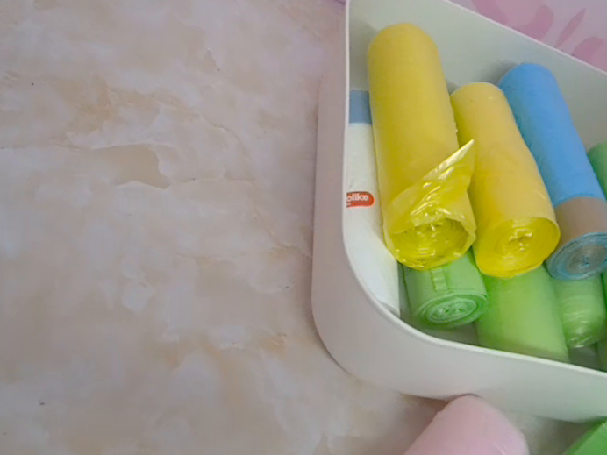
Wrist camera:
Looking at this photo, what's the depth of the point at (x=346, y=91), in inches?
13.0 in
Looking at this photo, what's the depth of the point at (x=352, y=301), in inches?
10.9 in
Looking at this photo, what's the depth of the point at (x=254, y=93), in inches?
16.6 in
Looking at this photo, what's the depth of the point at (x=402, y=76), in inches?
13.9 in
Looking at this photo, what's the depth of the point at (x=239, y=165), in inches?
15.1 in
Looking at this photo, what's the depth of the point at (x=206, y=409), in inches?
11.4 in
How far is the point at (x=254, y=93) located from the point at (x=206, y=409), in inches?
8.4 in
